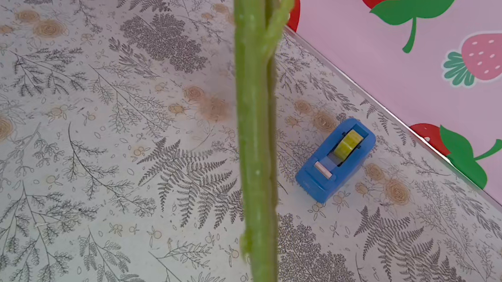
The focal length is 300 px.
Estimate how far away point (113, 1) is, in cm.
52.1
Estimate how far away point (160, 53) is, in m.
0.480
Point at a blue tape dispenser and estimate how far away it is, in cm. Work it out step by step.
Position in the image: (332, 165)
Endpoints: (307, 191), (366, 127)
Apparent span = sqrt((366 - 307)^2 + (191 - 127)^2) = 87 px
Actual span ≈ 12.1 cm
Distance from the camera = focal length * actual span / apparent span = 300 * 12.1 / 87 = 41.7 cm
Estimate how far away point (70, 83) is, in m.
0.411
